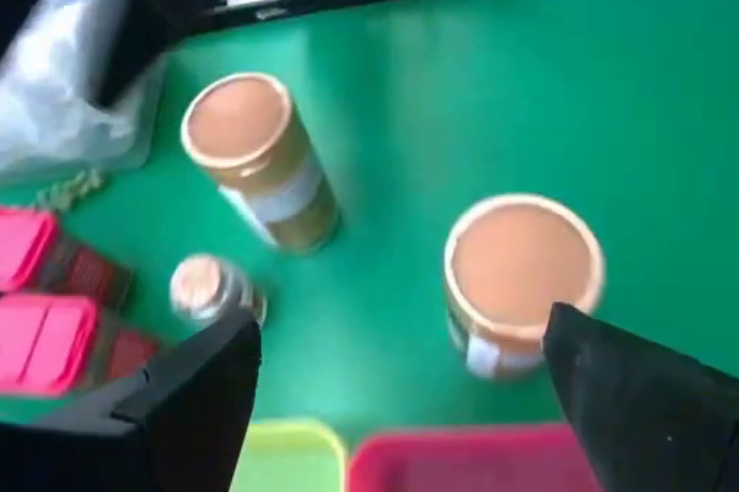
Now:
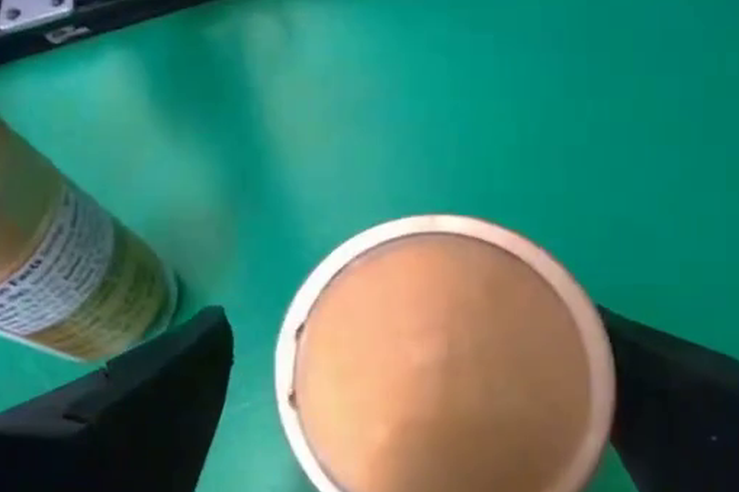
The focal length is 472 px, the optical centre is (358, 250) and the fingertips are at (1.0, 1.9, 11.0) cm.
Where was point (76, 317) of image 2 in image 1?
[294, 218]
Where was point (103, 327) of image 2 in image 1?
[303, 228]
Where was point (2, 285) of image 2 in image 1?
[276, 191]
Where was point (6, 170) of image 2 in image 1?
[296, 129]
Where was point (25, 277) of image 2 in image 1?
[286, 189]
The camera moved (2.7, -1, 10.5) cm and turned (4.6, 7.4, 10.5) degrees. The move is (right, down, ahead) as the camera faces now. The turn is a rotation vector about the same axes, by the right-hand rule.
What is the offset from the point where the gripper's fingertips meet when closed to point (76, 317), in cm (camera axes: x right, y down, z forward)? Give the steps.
Same point in image 1: (294, 218)
Lens distortion: small
With the camera's turn undone = (294, 218) rotated by (-4.6, -7.4, -10.5) degrees = (229, 274)
Disparity in x = 229 − 76 = 153 px
Pixels from centre = 229 − 358 = -129 px
Depth = (focal length × move right − pixels from centre × move ahead) ÷ disparity = (472 × 2.7 − (-129) × 10.5) ÷ 153 = (1274.4 − (-1354.5)) ÷ 153 = 2628.9 ÷ 153 = 17.2 cm
Right of the camera ≈ -10.5 cm
Down from the camera ≈ 2.4 cm
Offset = (right, down, depth) − fingertips = (-10.5, 2.4, 17.2) − (1.0, 1.9, 11.0) = (-11.5, 0.5, 6.2) cm
Between the fingers? no
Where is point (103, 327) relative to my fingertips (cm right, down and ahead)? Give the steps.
Same point in image 1: (303, 228)
Lens distortion: small
With the camera's turn undone = (303, 228) rotated by (-4.6, -7.4, -10.5) degrees = (241, 282)
Disparity in x = 241 − 103 = 138 px
Pixels from centre = 241 − 358 = -117 px
Depth = (focal length × move right − pixels from centre × move ahead) ÷ disparity = (472 × 2.7 − (-117) × 10.5) ÷ 138 = (1274.4 − (-1228.5)) ÷ 138 = 2502.9 ÷ 138 = 18.1 cm
Right of the camera = (x − centre x) × depth ÷ focal length = (103 − 358) × 18.1 ÷ 472 = -9.8 cm
Down from the camera = (y − centre y) × depth ÷ focal length = (327 − 250) × 18.1 ÷ 472 = 3.0 cm
Offset = (right, down, depth) − fingertips = (-9.8, 3.0, 18.1) − (1.0, 1.9, 11.0) = (-10.8, 1.1, 7.1) cm
Between the fingers? no
